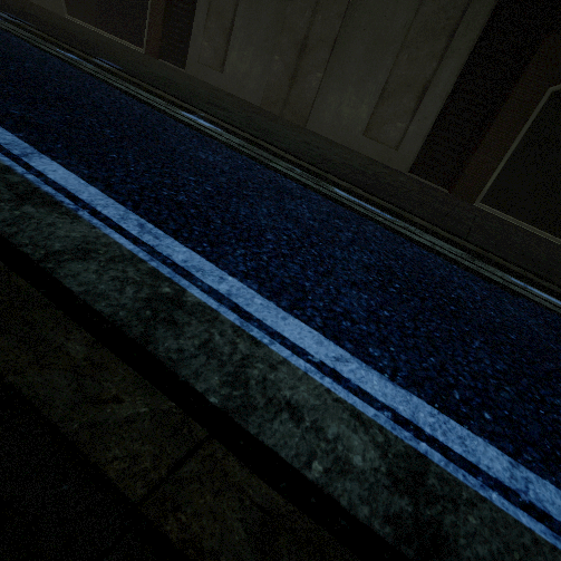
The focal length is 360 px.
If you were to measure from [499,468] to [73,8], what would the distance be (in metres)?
18.1

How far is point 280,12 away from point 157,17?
4456 mm

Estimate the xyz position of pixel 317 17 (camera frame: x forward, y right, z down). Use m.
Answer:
(9.45, 0.92, -6.52)

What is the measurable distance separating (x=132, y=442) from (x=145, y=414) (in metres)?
0.10

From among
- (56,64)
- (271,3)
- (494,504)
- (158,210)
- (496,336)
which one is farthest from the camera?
(271,3)

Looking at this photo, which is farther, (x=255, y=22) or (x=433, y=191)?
(x=255, y=22)

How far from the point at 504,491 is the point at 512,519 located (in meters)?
0.11

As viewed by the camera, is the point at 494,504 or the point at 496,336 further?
the point at 496,336

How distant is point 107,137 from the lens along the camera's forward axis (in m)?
3.28

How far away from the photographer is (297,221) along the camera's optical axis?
313 cm

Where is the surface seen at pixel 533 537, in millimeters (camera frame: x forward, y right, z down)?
(1134, 849, 862)

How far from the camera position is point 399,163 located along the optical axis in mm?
9384

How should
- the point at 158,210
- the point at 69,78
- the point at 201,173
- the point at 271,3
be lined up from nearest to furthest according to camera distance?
the point at 158,210, the point at 201,173, the point at 69,78, the point at 271,3

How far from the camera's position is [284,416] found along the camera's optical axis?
1.24 m

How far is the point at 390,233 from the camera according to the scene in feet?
12.8

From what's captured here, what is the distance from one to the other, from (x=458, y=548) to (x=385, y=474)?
0.92 feet

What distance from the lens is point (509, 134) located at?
8152 mm

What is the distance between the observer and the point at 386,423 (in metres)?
1.36

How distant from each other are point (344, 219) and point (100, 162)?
2.24m

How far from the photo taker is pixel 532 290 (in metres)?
3.95

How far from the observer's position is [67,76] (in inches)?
196

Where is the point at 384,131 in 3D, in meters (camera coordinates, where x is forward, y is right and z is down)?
(9.34, 2.62, -3.73)

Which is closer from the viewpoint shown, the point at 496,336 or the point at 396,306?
the point at 396,306
